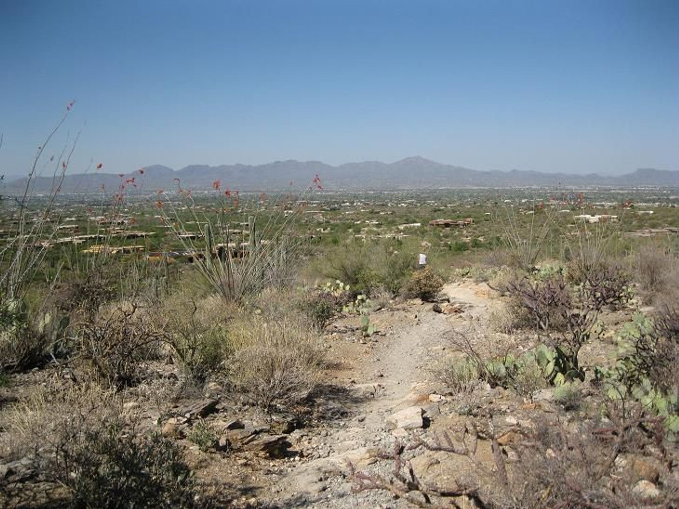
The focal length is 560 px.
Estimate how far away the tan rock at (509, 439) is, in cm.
402.3
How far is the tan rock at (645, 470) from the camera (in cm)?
331.6
